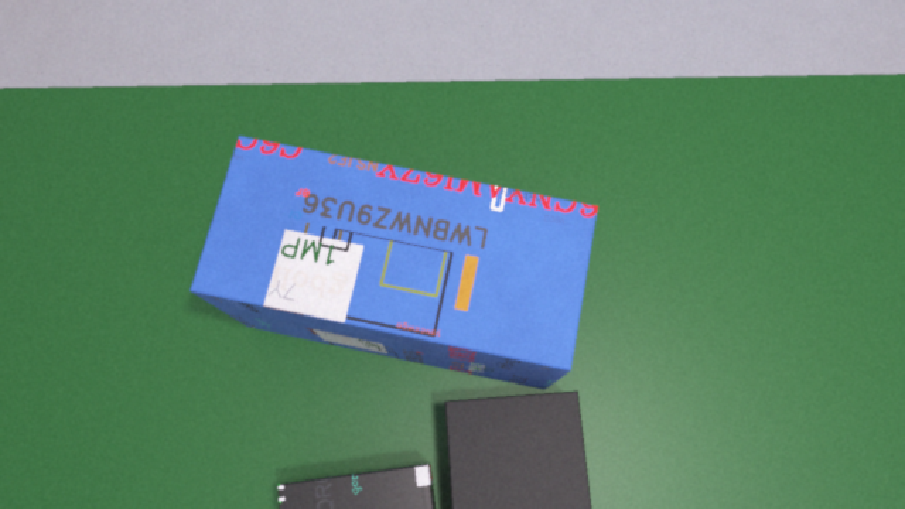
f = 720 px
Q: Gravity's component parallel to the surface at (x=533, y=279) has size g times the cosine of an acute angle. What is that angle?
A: 90 deg
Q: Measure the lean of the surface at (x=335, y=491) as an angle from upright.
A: 90 deg
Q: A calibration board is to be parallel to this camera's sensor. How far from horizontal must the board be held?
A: 16 deg
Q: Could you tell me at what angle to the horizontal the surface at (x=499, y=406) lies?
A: 0 deg
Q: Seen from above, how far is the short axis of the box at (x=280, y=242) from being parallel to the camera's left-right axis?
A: 78 deg
